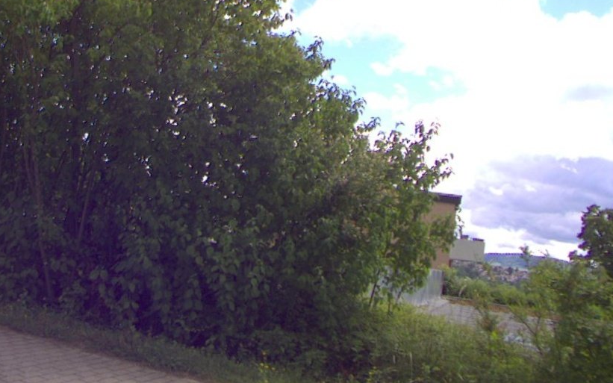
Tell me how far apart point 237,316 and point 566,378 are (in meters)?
2.75

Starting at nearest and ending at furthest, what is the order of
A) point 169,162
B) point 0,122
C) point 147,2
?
point 147,2
point 169,162
point 0,122

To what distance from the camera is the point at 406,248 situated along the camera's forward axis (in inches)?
305

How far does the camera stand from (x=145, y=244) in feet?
22.8

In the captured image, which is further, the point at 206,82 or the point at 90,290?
the point at 90,290

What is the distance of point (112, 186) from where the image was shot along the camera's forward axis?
8.01 metres

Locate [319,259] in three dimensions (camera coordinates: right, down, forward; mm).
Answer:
(99, 599, 6923)

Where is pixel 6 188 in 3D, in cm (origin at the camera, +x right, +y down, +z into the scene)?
(-360, -3, 842)

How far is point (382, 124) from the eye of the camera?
862cm

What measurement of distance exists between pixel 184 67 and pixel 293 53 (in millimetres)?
1103

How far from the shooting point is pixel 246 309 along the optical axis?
691 centimetres

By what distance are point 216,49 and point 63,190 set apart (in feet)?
11.2

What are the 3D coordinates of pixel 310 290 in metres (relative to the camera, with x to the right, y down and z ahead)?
(0.02, 0.89, 7.01)

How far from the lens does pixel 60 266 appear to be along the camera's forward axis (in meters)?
7.45

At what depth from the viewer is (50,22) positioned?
19.7ft

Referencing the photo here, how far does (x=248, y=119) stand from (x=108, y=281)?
2078 millimetres

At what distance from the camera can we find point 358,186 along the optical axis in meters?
7.16

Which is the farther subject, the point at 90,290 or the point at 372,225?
the point at 90,290

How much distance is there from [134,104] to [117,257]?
1794mm

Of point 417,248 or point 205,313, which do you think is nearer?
point 205,313

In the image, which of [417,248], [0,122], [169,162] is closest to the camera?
[169,162]

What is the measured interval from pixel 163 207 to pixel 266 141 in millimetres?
1295

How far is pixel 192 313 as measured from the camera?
23.7 feet
